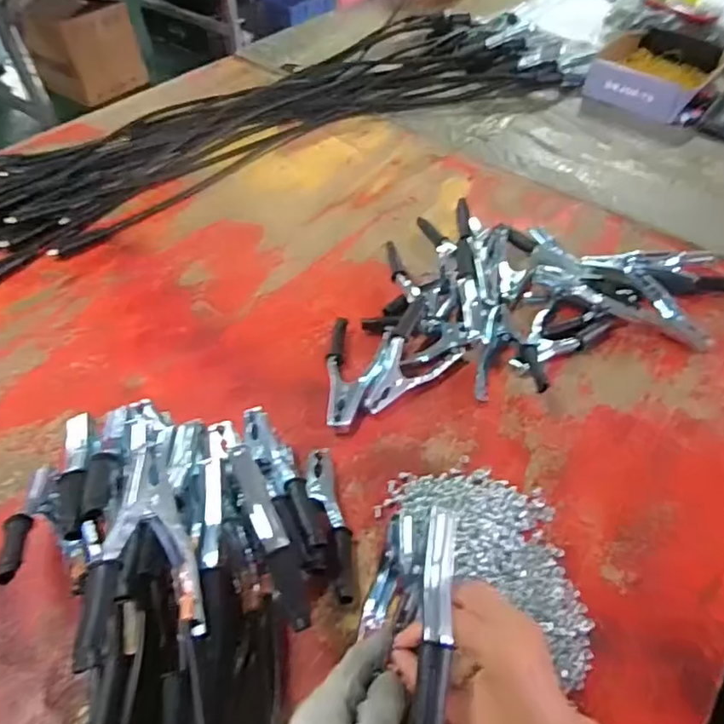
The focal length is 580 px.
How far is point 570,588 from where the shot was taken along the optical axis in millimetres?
509

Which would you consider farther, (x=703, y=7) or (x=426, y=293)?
(x=703, y=7)

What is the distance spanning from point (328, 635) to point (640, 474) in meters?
0.34

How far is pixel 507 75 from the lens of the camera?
1134mm

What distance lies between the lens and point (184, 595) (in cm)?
41.8

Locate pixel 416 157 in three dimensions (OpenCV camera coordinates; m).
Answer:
(0.096, -0.359, 0.987)

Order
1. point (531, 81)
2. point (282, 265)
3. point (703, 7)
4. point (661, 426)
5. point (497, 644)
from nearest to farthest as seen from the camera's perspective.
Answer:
point (497, 644), point (661, 426), point (282, 265), point (531, 81), point (703, 7)

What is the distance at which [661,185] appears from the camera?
0.93 metres

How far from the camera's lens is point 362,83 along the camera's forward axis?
3.711ft

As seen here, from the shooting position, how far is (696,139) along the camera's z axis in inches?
39.14

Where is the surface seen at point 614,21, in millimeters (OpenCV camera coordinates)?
(595, -801, 1286)

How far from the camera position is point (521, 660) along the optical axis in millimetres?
363

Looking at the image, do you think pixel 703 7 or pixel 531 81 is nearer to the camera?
pixel 531 81

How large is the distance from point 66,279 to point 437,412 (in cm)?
54.2

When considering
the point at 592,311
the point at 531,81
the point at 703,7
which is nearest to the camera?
the point at 592,311

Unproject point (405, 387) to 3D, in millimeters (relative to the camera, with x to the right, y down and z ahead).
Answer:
(49, 28, 643)

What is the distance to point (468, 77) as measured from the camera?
114.6cm

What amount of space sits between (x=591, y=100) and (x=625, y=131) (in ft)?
0.36

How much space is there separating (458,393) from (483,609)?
294mm

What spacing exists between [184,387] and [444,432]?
29.9 centimetres

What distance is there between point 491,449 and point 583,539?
0.12 m

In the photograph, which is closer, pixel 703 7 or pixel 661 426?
pixel 661 426

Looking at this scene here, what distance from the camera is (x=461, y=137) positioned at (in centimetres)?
103.5
